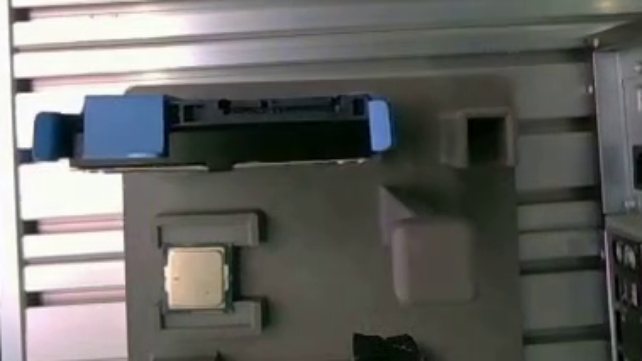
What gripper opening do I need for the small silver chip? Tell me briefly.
Approximately 3.3 centimetres.
